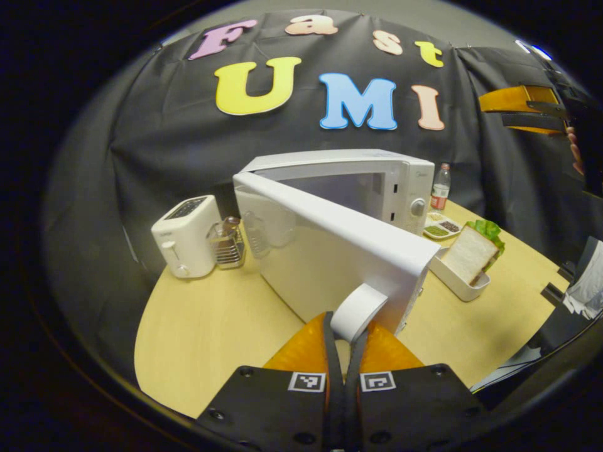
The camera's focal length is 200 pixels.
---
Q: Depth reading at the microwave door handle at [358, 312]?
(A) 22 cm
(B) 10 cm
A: B
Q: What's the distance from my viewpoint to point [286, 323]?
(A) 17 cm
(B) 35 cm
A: B
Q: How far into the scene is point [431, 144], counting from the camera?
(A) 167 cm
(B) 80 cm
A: B
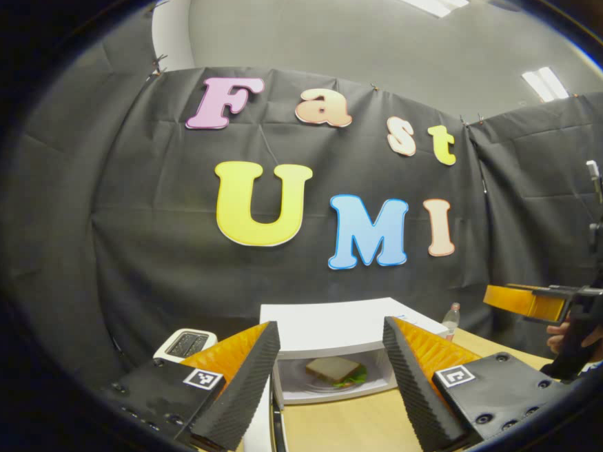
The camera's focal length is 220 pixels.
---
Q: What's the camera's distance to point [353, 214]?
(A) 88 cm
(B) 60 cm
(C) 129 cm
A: A
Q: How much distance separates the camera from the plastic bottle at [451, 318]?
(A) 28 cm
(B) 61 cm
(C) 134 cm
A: B
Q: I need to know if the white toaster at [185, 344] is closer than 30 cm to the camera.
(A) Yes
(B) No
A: B
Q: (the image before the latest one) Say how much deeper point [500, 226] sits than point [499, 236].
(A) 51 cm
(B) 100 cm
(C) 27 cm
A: C
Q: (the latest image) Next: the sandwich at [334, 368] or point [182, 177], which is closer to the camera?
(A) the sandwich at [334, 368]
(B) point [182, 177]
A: A
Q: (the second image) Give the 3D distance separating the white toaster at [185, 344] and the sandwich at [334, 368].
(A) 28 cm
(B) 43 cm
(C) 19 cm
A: B
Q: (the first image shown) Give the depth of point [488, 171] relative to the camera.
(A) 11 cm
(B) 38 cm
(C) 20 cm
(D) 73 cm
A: D
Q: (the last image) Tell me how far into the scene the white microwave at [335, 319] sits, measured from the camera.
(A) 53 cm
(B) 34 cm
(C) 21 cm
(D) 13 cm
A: A
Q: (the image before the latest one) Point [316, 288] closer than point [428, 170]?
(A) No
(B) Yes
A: B
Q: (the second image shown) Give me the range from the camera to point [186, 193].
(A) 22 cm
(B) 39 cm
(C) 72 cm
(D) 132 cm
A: C
